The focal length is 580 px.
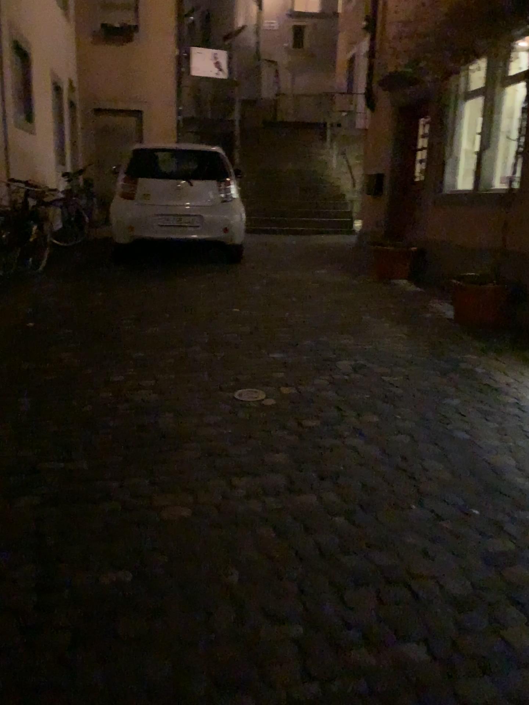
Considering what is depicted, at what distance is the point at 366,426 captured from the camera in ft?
9.90

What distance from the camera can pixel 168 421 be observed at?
10.1 ft

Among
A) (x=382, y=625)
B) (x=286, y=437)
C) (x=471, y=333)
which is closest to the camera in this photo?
(x=382, y=625)

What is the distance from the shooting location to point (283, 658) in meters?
1.62

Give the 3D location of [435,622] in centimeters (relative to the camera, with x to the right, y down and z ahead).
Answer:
(52, 83, 175)

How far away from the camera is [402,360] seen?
398 cm

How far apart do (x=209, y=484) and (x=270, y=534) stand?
0.43m

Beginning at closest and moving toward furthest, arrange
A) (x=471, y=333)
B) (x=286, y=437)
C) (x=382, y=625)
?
(x=382, y=625) → (x=286, y=437) → (x=471, y=333)

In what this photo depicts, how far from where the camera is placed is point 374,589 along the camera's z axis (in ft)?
6.21

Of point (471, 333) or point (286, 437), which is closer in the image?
point (286, 437)

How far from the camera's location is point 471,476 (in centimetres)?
255

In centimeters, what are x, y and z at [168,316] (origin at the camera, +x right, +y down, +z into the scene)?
(-81, -24, 495)

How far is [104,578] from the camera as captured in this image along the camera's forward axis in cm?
193

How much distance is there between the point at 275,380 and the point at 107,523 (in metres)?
1.63

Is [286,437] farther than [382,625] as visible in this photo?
Yes

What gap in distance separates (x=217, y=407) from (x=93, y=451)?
75cm

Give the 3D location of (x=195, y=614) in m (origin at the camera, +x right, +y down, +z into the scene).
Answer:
(-0.21, 0.82, 1.79)

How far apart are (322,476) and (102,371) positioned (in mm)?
1809

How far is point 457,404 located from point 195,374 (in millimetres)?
1590

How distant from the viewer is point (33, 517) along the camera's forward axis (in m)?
2.23

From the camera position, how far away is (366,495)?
2406 millimetres

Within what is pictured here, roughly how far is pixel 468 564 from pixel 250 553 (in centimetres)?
75
